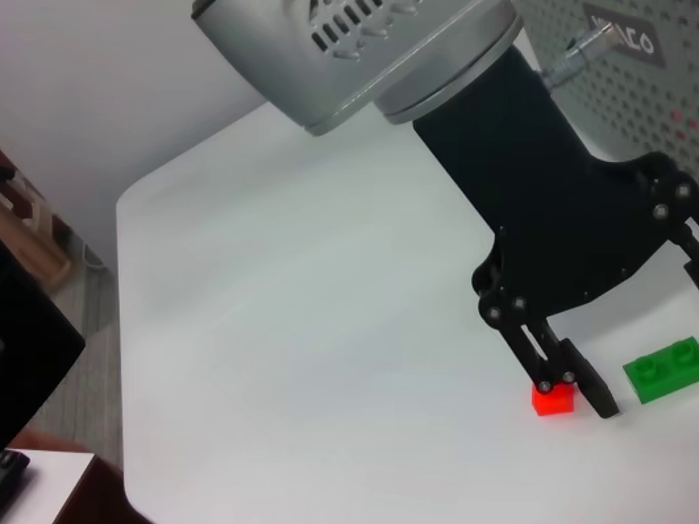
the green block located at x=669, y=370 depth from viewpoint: 32.1 cm.
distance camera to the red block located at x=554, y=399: 33.8 cm.
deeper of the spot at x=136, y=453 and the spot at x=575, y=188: The spot at x=136, y=453.
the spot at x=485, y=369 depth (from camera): 38.0 cm.
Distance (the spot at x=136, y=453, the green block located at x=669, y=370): 29.3 cm.
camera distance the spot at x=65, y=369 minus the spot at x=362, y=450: 42.9 cm.
